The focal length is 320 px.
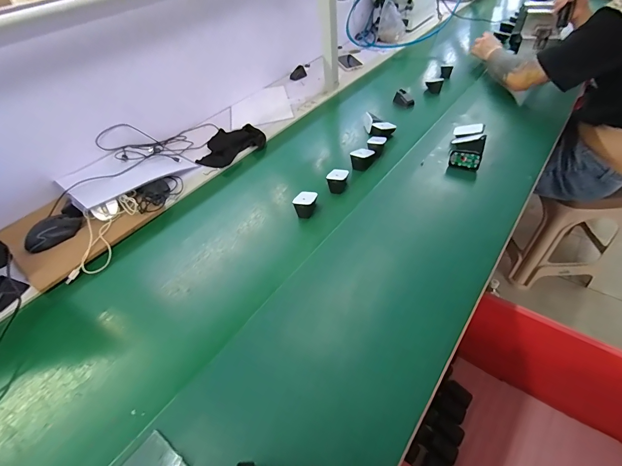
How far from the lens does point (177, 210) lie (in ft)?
2.67

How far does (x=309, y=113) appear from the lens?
1073 millimetres

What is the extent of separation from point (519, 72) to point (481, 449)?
1026mm

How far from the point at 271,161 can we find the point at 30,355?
67.7cm

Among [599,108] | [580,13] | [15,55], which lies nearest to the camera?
[15,55]

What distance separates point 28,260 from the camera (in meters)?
0.71

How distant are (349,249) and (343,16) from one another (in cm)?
122.5

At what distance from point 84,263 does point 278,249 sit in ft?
1.36

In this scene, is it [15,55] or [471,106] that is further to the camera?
[471,106]

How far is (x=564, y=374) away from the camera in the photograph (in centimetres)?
72.9

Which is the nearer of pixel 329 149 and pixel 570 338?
pixel 570 338

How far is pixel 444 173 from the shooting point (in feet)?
2.55

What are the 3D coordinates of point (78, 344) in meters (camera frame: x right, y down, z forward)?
(-0.422, 0.202, 0.576)

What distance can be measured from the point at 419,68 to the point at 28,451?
5.284 feet

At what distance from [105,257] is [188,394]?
1.153ft

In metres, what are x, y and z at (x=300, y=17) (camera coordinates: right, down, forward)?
(-0.040, -0.855, 1.259)

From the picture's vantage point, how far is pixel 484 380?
851 mm

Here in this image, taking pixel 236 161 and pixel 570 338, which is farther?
pixel 236 161

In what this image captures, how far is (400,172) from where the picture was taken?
793 mm

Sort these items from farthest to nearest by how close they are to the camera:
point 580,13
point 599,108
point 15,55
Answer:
point 580,13, point 599,108, point 15,55

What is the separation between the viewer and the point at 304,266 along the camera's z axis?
2.354 feet

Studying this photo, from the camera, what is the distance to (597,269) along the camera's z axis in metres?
1.32

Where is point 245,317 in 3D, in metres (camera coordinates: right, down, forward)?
(-0.139, 0.179, 0.673)
